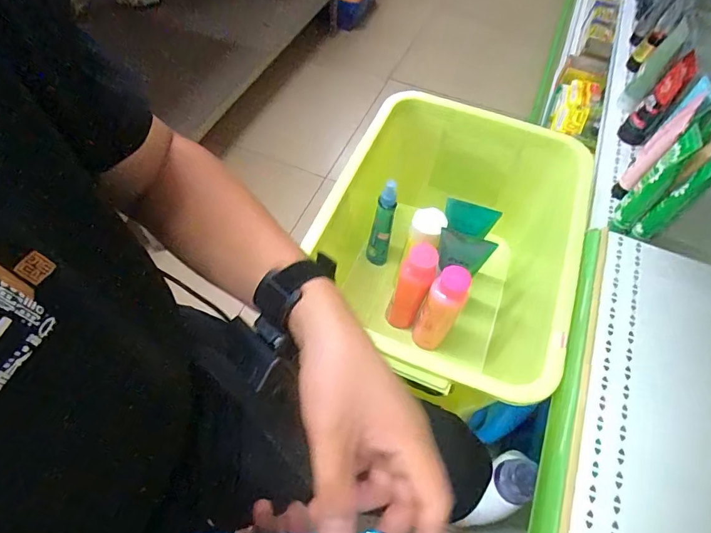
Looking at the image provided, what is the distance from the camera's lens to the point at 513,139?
81.0 centimetres

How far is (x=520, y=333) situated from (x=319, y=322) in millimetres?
665

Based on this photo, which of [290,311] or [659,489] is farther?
[659,489]

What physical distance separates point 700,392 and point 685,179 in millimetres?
269

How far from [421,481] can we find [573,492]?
0.283 metres

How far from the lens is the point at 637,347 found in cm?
54.6

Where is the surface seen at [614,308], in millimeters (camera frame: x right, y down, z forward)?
(338, 55, 572)

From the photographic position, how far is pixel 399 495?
297 mm

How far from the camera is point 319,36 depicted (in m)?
1.967

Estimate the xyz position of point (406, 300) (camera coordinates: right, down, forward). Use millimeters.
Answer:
(89, 59, 746)

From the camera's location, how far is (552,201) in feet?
2.836

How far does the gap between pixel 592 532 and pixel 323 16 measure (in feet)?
6.606

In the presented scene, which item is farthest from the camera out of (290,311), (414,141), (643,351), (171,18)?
(171,18)

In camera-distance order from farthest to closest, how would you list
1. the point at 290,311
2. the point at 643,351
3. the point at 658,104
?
the point at 658,104 > the point at 643,351 > the point at 290,311

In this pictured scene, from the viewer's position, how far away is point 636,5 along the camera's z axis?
1.092 metres

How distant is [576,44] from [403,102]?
1.270m

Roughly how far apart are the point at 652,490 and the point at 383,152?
0.722 metres

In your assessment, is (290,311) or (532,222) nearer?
(290,311)

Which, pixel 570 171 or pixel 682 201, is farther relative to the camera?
pixel 570 171

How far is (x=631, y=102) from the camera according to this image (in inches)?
32.56

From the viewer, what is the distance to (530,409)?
2.372 feet

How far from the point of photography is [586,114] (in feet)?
4.185

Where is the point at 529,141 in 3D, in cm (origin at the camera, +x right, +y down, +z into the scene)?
(32.1, -23.0, 80.0)
